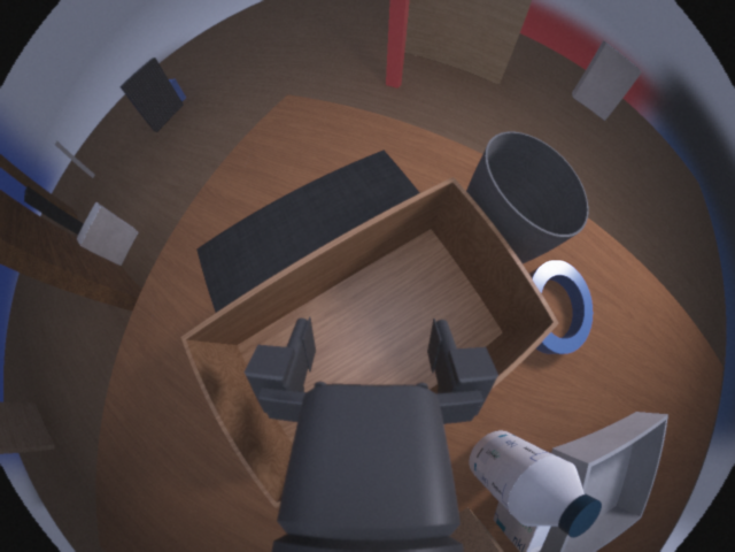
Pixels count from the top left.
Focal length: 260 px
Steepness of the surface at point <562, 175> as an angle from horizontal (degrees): 89
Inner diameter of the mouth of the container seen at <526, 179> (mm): 111
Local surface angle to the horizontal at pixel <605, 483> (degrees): 0
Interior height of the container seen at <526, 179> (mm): 103
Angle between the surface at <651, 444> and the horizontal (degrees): 90
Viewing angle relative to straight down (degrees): 16
